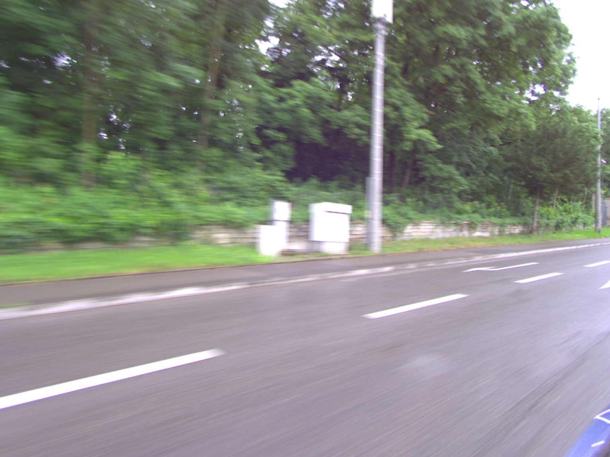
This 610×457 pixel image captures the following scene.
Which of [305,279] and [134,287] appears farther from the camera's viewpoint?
[305,279]

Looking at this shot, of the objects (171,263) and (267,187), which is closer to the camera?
(171,263)

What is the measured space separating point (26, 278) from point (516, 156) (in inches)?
1228

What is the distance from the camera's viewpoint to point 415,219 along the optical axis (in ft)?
67.0

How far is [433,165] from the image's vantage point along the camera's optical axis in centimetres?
2180

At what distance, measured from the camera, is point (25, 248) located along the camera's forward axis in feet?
31.9

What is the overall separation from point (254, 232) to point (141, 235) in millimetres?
3988

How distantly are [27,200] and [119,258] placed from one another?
2.82 meters

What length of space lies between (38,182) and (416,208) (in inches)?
718

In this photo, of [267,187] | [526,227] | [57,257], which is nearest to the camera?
[57,257]

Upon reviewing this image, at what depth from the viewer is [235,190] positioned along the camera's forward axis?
611 inches

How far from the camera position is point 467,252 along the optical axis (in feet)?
55.1

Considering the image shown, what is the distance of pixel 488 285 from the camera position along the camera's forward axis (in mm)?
9362

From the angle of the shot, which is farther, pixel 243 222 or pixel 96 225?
pixel 243 222

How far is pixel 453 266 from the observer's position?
13.2 meters

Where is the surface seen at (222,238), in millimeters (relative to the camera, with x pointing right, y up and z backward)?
(-2838, -323, -13436)

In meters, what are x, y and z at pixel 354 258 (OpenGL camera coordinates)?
(1.72, -1.02, -13.82)

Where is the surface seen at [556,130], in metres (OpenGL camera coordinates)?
(16.85, 6.33, -27.08)

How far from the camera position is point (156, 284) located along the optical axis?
8.21 metres

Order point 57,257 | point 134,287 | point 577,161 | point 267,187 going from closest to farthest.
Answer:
point 134,287 < point 57,257 < point 267,187 < point 577,161

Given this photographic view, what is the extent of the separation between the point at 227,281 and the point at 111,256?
11.7 ft

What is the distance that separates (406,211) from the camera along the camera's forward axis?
19757mm

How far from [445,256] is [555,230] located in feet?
77.6
